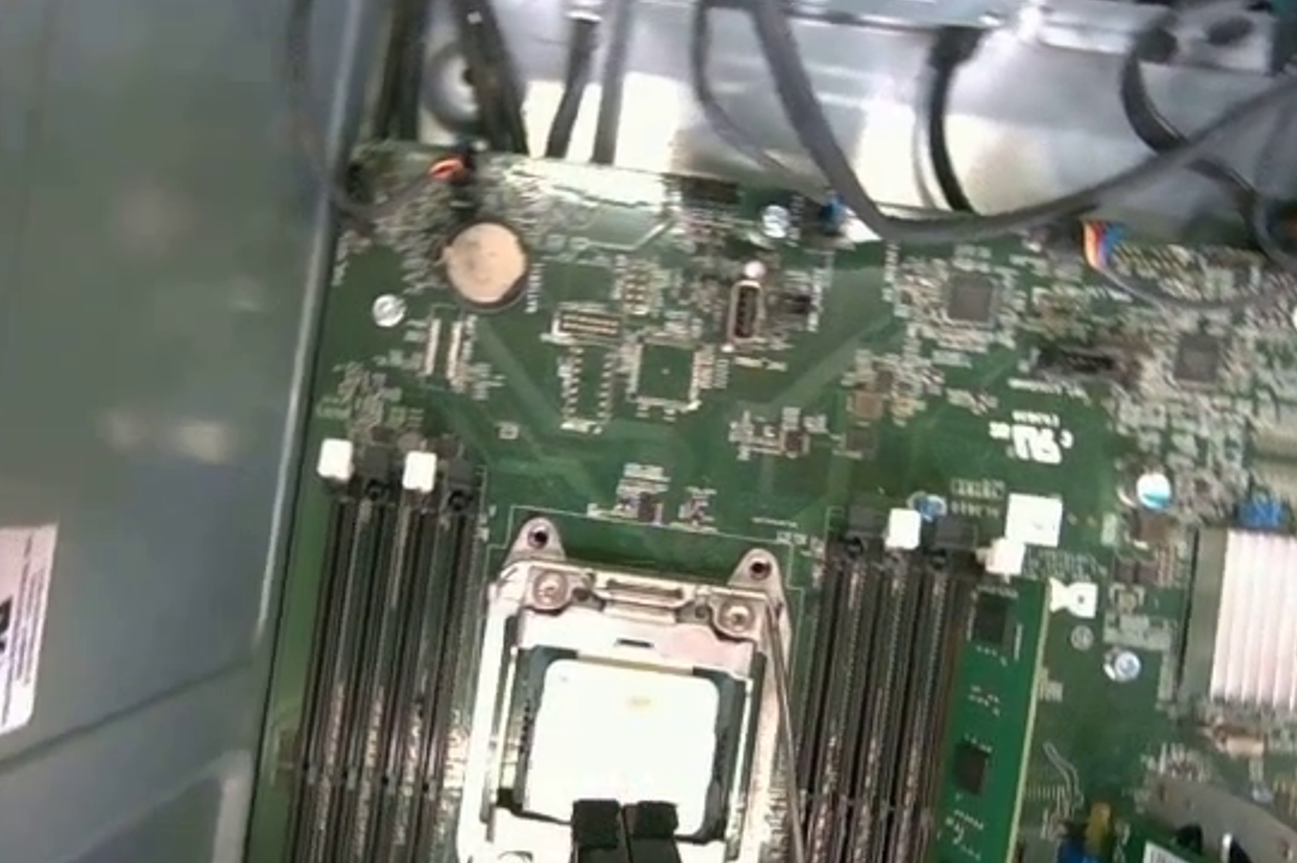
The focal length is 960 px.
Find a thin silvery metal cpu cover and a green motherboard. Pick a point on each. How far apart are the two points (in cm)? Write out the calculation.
Thin silvery metal cpu cover: at (636, 590), depth ~ 23.4 cm
Green motherboard: at (650, 370), depth ~ 24.1 cm
Difference in the image plane ~ 5.5 cm
Depth difference = 24.1 - 23.4 = 0.7 cm
Straight-line distance = sqrt(difference in the image plane**2 + depth difference**2) = sqrt(5.5**2 + 0.7**2) = 5.5 cm
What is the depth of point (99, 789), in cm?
16.7
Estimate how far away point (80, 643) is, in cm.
15.4
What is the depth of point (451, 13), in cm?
25.9
